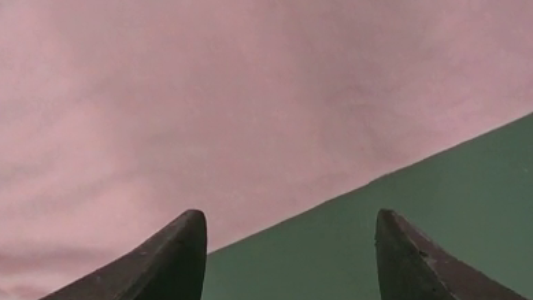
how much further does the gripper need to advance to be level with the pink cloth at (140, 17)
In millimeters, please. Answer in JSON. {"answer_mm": 113}
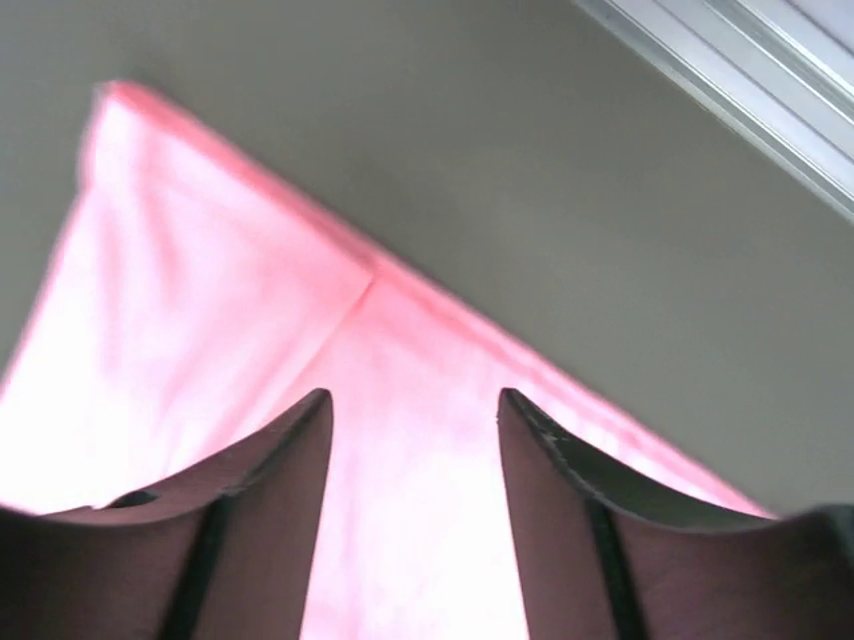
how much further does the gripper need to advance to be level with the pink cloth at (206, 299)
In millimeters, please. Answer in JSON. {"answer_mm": 68}
